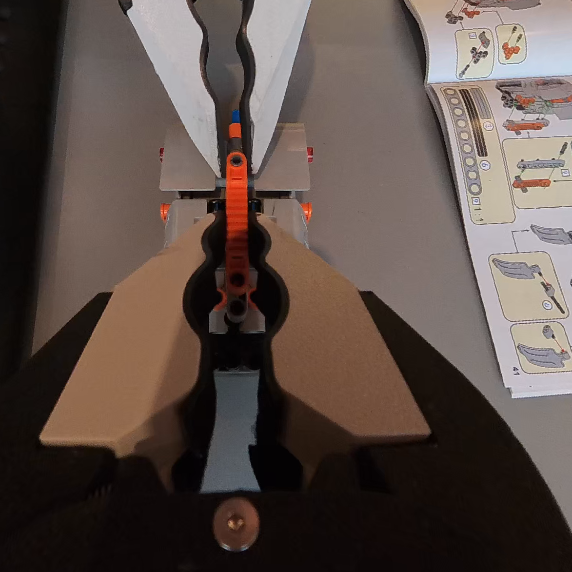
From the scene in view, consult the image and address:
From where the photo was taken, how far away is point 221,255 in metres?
0.131

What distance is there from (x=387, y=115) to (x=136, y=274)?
0.673ft

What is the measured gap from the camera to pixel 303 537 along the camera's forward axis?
5.3 centimetres

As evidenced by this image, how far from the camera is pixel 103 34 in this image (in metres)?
0.238

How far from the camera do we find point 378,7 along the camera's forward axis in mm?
265

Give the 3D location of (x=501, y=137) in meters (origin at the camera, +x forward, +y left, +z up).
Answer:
(0.236, -0.123, 0.088)

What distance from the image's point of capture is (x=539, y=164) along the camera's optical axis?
237mm

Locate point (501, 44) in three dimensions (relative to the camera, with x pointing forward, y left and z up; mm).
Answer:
(248, -132, 151)

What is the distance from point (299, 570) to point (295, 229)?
5.17 inches

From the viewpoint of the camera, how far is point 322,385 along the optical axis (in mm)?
76

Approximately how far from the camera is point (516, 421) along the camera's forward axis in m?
0.207

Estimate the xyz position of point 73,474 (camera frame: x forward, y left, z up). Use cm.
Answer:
(5.9, 3.2, -2.8)

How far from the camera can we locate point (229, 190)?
14.1 centimetres

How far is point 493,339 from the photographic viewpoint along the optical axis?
0.214m

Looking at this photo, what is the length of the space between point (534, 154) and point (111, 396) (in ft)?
0.851
